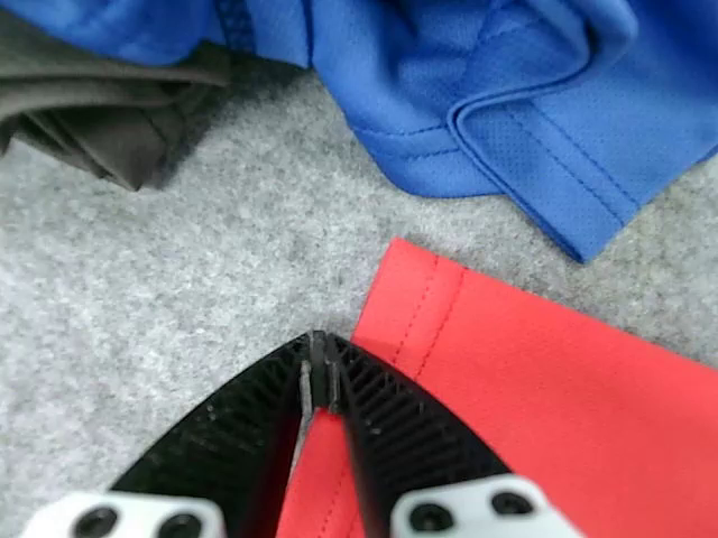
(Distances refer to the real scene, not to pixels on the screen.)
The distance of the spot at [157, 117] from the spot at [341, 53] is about 3.9cm.
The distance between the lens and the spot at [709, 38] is 10.4cm.
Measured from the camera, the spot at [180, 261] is 12.4cm away.
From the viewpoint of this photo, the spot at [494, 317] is 12.2cm away.
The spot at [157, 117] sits 10.2cm from the camera.
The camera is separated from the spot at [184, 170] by 12.1cm.
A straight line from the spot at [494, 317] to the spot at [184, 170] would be 8.2cm long.
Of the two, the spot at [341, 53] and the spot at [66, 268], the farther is the spot at [66, 268].
